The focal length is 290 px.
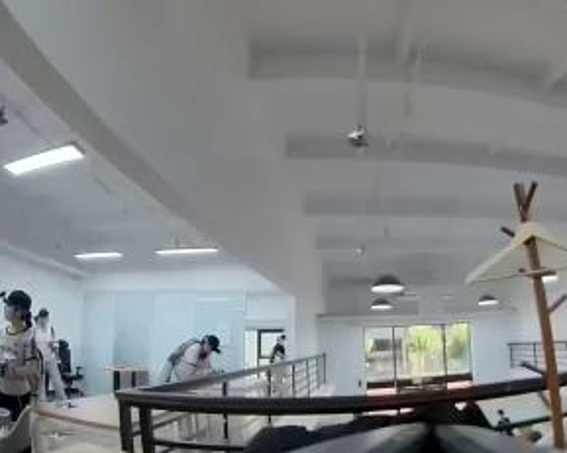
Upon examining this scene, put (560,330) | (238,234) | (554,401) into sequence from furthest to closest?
(560,330), (238,234), (554,401)

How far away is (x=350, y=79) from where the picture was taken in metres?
2.764

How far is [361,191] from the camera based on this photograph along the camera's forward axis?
5141 mm

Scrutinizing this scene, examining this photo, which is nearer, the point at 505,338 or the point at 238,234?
the point at 238,234

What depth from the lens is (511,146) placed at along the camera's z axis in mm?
3389

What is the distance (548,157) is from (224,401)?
5134 millimetres

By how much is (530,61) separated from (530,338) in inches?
230.34

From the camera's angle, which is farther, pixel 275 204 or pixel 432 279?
pixel 432 279

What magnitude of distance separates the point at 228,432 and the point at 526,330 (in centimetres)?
631.5

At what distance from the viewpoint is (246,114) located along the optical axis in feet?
10.165

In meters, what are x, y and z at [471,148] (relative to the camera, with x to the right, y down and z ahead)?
(2.605, -1.282, 3.743)

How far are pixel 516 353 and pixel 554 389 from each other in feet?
21.615

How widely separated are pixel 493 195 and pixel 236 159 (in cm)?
443.7

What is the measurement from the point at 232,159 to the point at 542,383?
9.728 ft

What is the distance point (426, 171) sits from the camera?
428.6 cm

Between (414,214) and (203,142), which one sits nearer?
(203,142)

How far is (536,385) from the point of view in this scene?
101.4 centimetres

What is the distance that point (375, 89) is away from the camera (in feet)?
10.091

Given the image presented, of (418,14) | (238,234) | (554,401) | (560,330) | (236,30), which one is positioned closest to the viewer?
(554,401)

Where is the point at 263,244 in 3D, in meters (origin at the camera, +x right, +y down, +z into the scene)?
(-0.244, 0.214, 3.890)

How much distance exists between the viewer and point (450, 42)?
225.8 centimetres

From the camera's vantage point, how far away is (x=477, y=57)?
230.7 centimetres

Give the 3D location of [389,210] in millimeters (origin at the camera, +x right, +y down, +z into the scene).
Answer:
(1875, -329, 5255)
